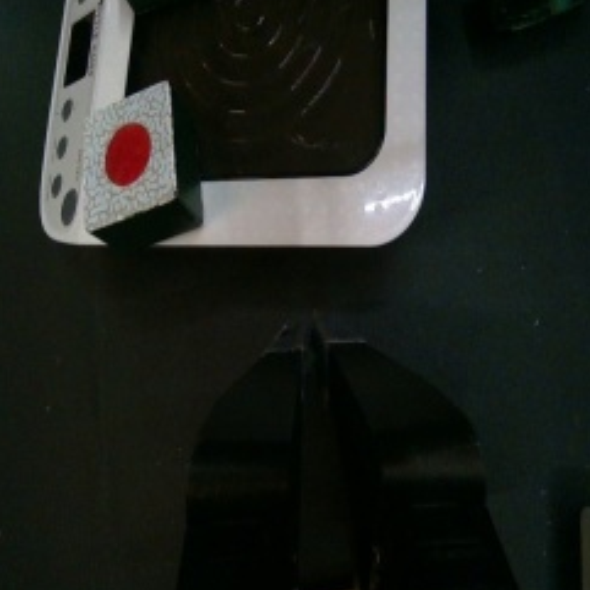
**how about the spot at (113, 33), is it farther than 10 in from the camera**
no

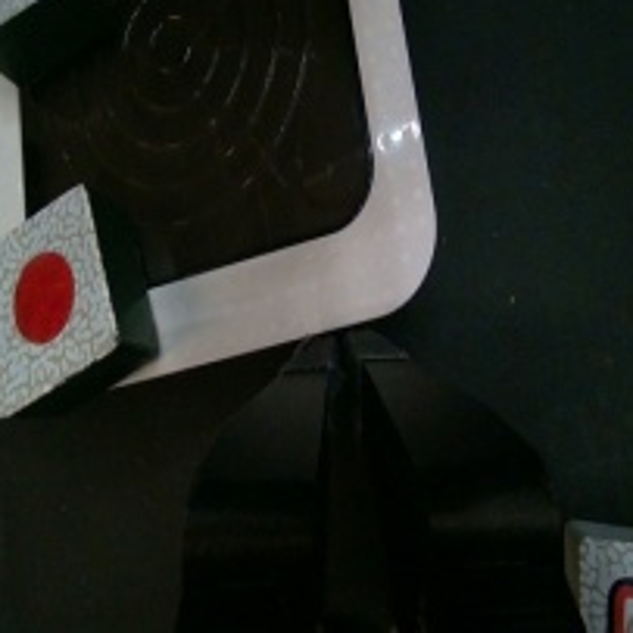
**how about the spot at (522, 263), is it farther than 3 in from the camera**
yes

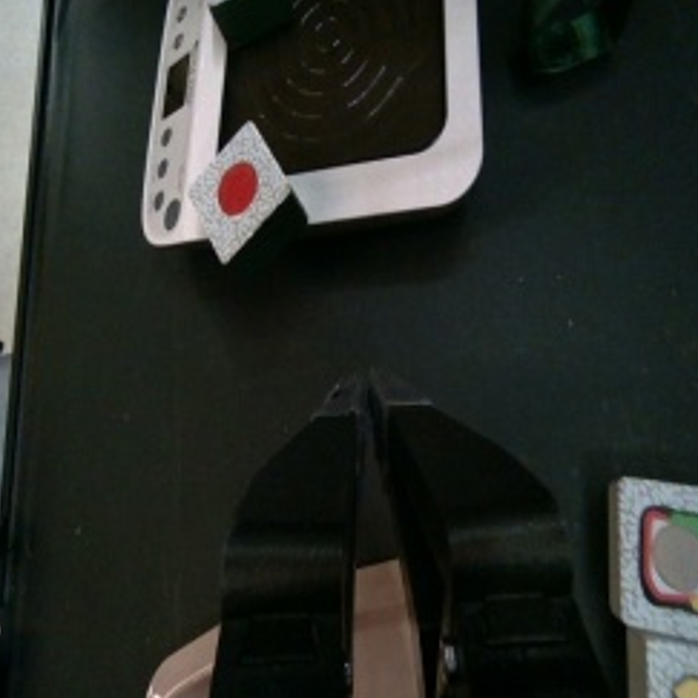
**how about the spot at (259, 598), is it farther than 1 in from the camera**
yes

